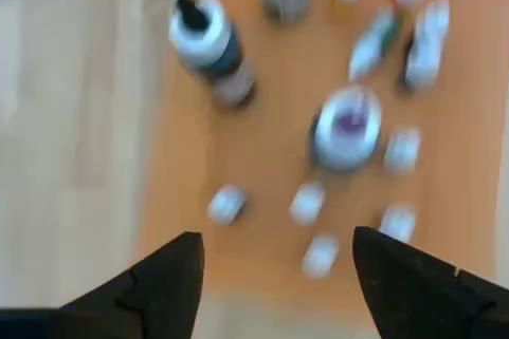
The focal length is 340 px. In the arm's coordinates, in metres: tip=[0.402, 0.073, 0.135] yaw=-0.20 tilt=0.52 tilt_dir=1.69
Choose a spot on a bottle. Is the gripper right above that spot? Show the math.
Bottle: pixel (204, 37)
Where the gripper would land: (297, 233)
Offset right in the picture: about -0.038 m
Offset up in the picture: about 0.093 m
Picture right, in the arm's axes = (cos(yaw), sin(yaw)) = (cos(-0.20), sin(-0.20)) = (0.980, -0.199)
Picture up, in the arm's axes = (-sin(yaw), cos(yaw)) = (0.199, 0.980)
Move = offset right * picture right + offset up * picture up = -0.038 * (0.980, -0.199) + 0.093 * (0.199, 0.980) = (-0.019, 0.099) m
New position = tip + move = (0.402, 0.073) + (-0.019, 0.099) = (0.383, 0.172) m
Distance to move = sqrt((-0.019)^2 + 0.099^2) = 0.101 m
Lined up (within 0.02 m)? 0.101 >= 0.02, so no
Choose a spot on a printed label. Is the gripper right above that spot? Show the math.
Printed label: pixel (232, 88)
Where the gripper would land: (297, 233)
Offset right in the picture: about -0.035 m
Offset up in the picture: about 0.088 m
Picture right, in the arm's axes = (cos(yaw), sin(yaw)) = (cos(-0.20), sin(-0.20)) = (0.980, -0.199)
Picture up, in the arm's axes = (-sin(yaw), cos(yaw)) = (0.199, 0.980)
Move = offset right * picture right + offset up * picture up = -0.035 * (0.980, -0.199) + 0.088 * (0.199, 0.980) = (-0.017, 0.093) m
New position = tip + move = (0.402, 0.073) + (-0.017, 0.093) = (0.385, 0.166) m
Distance to move = sqrt((-0.017)^2 + 0.093^2) = 0.095 m
Lined up (within 0.02 m)? 0.095 >= 0.02, so no
